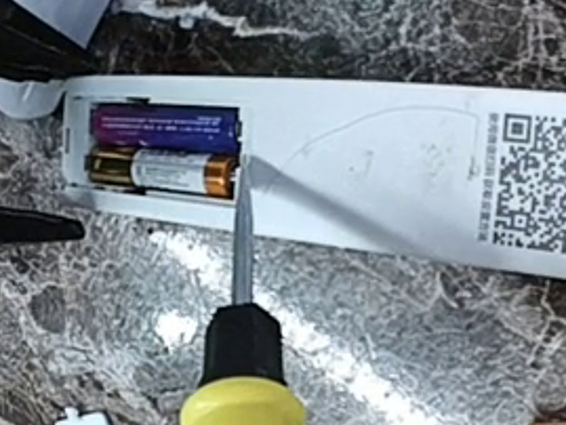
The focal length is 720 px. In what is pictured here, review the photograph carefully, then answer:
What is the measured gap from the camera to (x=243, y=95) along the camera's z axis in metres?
0.160

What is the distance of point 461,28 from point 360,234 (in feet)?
0.172

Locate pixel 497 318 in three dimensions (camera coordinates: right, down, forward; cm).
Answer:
(4.9, 2.4, 15.7)

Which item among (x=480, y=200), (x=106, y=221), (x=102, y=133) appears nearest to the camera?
(x=480, y=200)

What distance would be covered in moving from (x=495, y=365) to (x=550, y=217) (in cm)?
4.4

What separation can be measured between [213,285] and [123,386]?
0.156 feet

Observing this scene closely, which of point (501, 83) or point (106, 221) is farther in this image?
point (106, 221)

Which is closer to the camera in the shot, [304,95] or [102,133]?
[304,95]

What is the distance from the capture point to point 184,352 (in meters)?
0.197

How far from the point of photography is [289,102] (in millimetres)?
154

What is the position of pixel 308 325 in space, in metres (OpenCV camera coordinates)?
(0.006, 0.028, 0.179)

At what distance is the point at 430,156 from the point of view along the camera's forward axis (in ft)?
0.458

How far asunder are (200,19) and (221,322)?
100mm

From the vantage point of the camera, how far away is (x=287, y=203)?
6.12 inches

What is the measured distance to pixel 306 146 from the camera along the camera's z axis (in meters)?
0.152

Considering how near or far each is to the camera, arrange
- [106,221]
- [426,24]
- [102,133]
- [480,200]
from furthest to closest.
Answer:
[106,221] → [102,133] → [426,24] → [480,200]

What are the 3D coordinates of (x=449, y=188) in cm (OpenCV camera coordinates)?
(3.2, -0.5, 13.8)

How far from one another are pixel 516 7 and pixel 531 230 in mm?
52

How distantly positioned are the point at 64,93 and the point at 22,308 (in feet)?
0.242

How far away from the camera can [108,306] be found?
209 millimetres

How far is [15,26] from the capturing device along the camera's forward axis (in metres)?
0.154

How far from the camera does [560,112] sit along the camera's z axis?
0.128 m

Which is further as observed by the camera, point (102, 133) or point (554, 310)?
point (102, 133)
